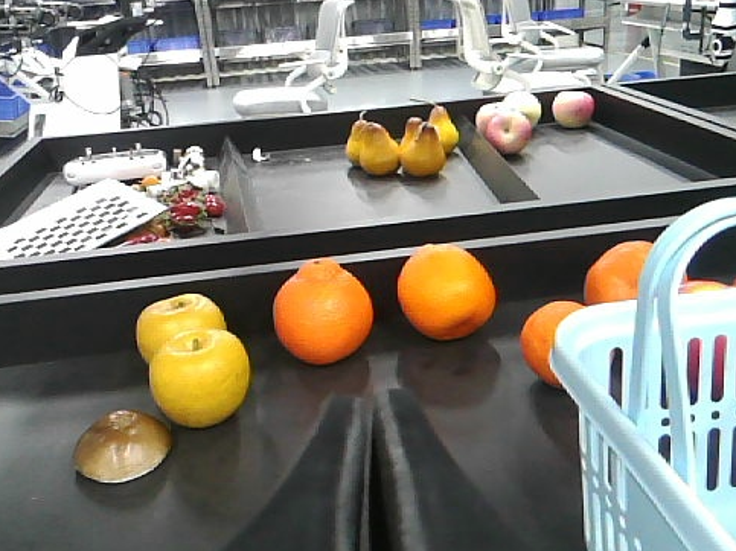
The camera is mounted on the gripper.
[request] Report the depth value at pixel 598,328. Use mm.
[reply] 440 mm or so.
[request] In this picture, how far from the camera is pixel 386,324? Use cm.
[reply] 79.2 cm.
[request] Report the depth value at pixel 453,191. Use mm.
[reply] Depth: 1199 mm.
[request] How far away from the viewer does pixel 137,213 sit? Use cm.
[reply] Roughly 104.0 cm.
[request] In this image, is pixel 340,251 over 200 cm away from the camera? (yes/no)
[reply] No
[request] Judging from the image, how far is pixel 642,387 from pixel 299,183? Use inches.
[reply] Just about 39.6 in.
